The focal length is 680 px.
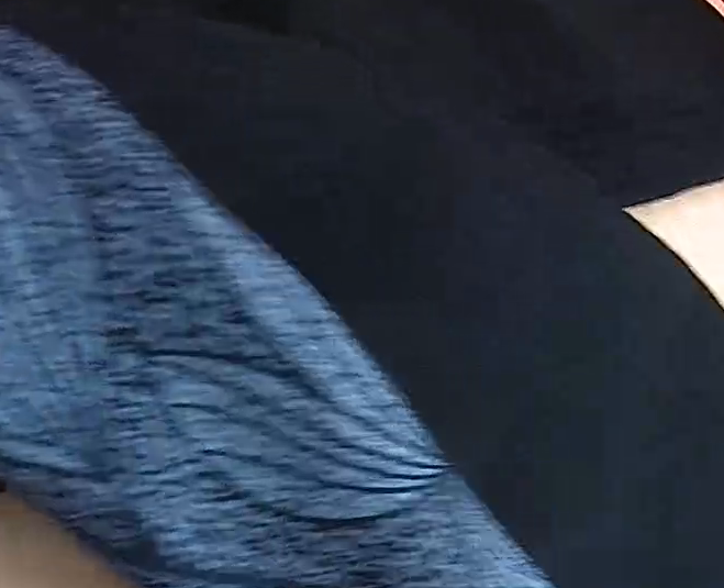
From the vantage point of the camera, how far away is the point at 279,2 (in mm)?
203

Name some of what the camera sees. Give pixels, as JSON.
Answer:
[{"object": "dark navy pants", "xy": [452, 202]}]

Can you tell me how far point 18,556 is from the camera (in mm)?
115

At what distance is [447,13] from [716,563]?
20.2 centimetres

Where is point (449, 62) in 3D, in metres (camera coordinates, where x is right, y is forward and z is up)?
(0.029, 0.222, 0.081)

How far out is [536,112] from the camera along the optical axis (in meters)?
0.226

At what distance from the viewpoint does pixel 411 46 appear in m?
0.218

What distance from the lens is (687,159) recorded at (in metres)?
0.252

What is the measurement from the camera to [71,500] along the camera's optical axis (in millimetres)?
107

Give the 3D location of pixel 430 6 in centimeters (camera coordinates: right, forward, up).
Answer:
(2.4, 23.2, 10.7)

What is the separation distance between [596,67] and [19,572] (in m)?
0.249

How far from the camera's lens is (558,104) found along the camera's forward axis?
0.232 m

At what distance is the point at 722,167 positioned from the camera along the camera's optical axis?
26.2 centimetres
